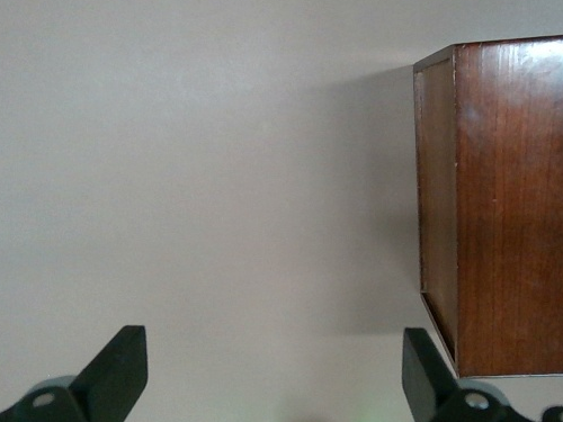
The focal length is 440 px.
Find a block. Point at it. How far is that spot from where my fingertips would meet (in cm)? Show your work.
Where the fingertips would meet: at (274, 350), depth ≈ 16.4 cm
Block: at (537, 135), depth ≈ 41.0 cm
Forward = object depth − fingertip depth = 41.0 − 16.4 = 24.6 cm
Right of the fingertips ≈ 23.3 cm
Down from the fingertips ≈ -11.0 cm
Straight-line distance = √(forward² + right² + down²) = √(24.6² + 23.3² + (-11.0)²) = 35.6 cm
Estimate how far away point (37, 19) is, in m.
0.634
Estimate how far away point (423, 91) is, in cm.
55.7
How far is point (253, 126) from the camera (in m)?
0.640
